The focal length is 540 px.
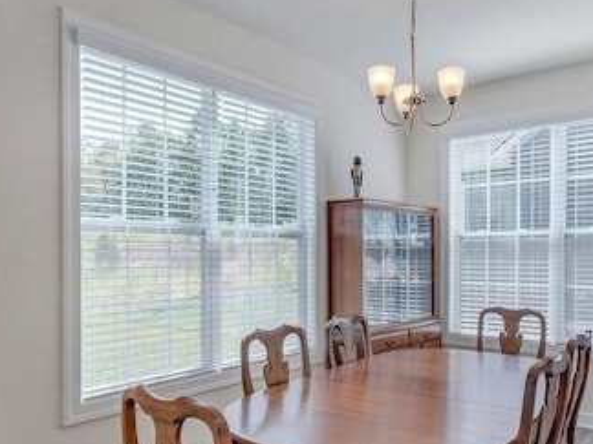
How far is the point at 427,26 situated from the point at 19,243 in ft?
8.85

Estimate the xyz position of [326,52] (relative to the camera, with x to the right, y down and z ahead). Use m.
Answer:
(0.23, -1.23, 4.09)

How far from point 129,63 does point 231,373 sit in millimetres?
1930

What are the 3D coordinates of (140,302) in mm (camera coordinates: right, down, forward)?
(-859, 453, 3047)

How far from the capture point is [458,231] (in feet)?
16.0

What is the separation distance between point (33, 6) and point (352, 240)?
8.04ft

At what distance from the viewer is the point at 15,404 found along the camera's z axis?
2.53m

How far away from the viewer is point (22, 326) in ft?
8.45

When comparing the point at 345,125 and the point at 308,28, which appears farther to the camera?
the point at 345,125

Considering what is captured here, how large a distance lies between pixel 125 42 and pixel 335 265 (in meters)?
2.07

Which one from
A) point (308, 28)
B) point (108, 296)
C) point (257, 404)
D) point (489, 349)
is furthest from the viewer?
point (489, 349)

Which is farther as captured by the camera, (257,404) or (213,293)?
(213,293)

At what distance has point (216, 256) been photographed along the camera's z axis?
11.3 ft

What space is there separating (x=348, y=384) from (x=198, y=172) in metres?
1.63

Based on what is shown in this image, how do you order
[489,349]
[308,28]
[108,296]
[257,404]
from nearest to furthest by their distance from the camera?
1. [257,404]
2. [108,296]
3. [308,28]
4. [489,349]

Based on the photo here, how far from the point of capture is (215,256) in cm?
343

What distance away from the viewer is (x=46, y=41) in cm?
276

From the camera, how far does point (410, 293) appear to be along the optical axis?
4513 millimetres

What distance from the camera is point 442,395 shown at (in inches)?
87.5

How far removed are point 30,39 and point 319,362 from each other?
9.21 feet

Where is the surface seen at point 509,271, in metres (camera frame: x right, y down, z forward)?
(1.82, 0.43, 4.52)

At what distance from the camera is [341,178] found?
4411 mm

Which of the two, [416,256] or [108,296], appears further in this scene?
[416,256]
